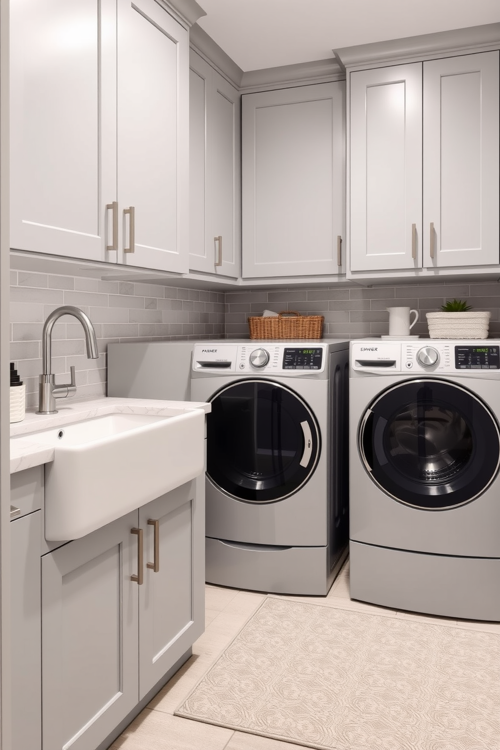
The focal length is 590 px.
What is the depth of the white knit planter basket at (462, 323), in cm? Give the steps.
Endpoints: (427, 323), (489, 324)
Real size ≈ 28.2 cm
Apparent size = √((489 − 427)² + (324 − 323)²) = 62 px
Depth = focal length × real size ÷ apparent size = 590 × 28.2 ÷ 62 = 268.4 cm
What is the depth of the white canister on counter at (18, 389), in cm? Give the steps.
Endpoints: (13, 362), (13, 423)
Real size ≈ 18.4 cm
Apparent size = 423 − 362 = 61 px
Depth = focal length × real size ÷ apparent size = 590 × 18.4 ÷ 61 = 178.0 cm
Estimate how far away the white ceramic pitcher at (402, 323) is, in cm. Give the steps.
Endpoints: (389, 318), (418, 318)
Real size ≈ 14.9 cm
Apparent size = 418 − 389 = 29 px
Depth = focal length × real size ÷ apparent size = 590 × 14.9 ÷ 29 = 303.1 cm
